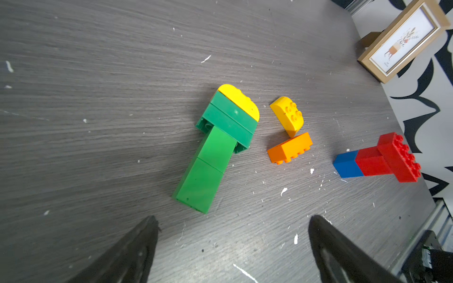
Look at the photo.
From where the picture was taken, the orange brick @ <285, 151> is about 20.7 cm away.
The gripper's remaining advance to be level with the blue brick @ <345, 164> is 17.0 cm.
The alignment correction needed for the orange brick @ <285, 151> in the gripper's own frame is 7.2 cm to the right and 2.3 cm down.
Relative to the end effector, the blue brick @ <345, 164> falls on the right.
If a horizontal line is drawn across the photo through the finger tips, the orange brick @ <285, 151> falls above it.
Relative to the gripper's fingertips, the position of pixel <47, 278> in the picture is lower.
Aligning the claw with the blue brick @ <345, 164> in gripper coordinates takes 20.6 cm to the right and 8.3 cm down.
